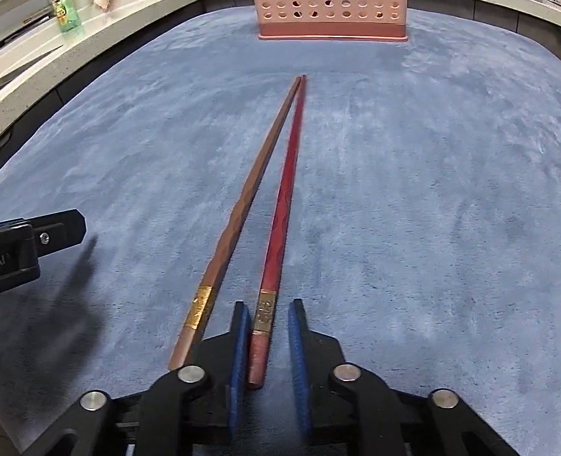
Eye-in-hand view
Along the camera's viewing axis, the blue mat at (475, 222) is 14.4 centimetres out.
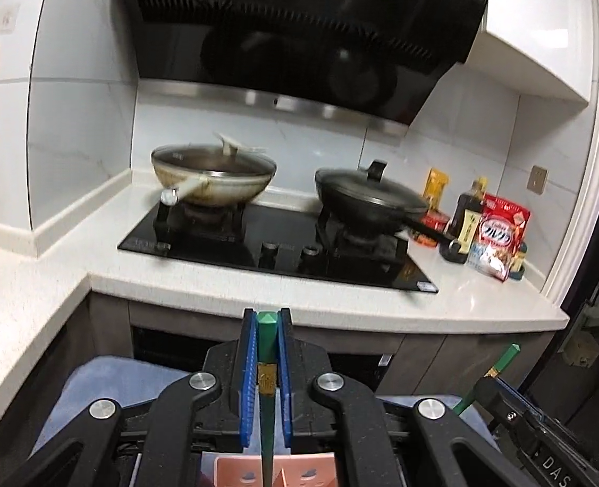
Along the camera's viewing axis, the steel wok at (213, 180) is 67.9 centimetres out.
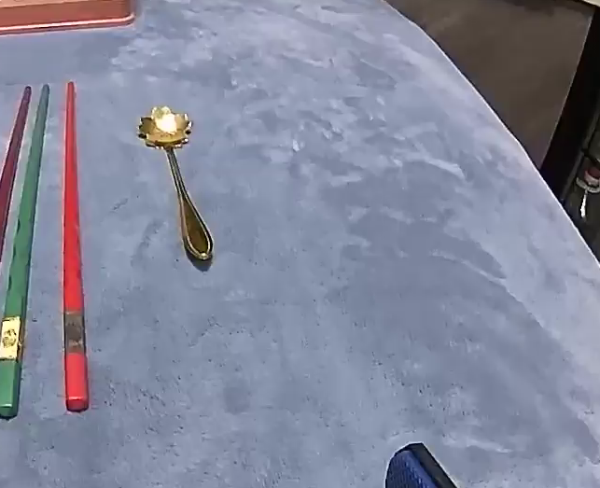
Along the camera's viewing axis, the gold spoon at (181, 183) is 27.8 centimetres out.
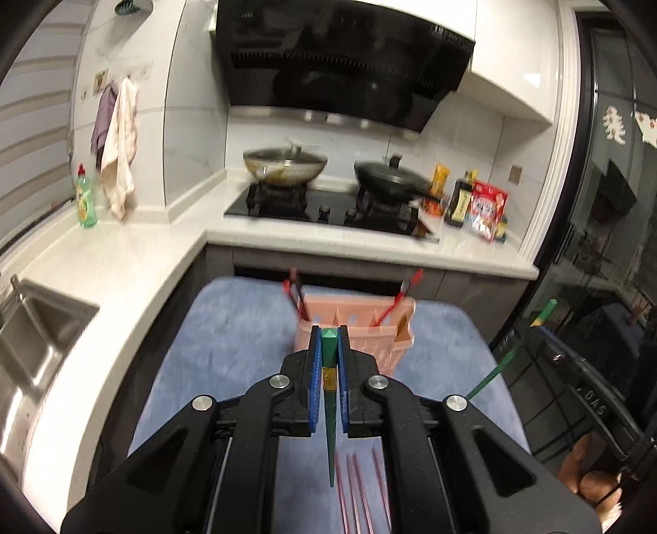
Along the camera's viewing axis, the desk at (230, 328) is 46.3 centimetres out.
